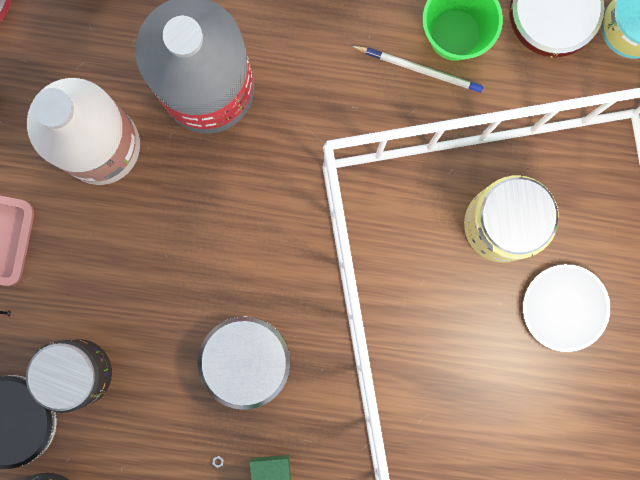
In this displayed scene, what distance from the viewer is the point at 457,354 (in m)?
1.663

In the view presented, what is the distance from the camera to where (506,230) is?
1523 millimetres

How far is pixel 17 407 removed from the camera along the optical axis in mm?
1626

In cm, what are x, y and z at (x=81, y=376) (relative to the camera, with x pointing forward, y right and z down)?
(153.5, -20.6, 11.8)

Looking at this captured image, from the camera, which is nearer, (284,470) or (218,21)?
(218,21)

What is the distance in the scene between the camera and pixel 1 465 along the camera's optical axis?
162.4cm

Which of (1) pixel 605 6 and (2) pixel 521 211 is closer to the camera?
(2) pixel 521 211

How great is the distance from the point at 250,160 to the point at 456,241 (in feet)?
0.681

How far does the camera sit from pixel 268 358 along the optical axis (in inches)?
64.09

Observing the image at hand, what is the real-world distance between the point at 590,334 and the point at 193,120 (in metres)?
0.419

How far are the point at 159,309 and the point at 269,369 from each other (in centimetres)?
12.3

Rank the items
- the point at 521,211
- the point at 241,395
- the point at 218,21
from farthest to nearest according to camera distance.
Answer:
1. the point at 241,395
2. the point at 521,211
3. the point at 218,21

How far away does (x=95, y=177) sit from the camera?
158.7 cm

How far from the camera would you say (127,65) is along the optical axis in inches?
65.91

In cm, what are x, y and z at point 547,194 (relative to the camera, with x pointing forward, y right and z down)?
(152.4, 19.5, -3.9)

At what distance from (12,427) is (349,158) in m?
0.397

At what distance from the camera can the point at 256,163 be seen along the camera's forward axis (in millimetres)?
1670
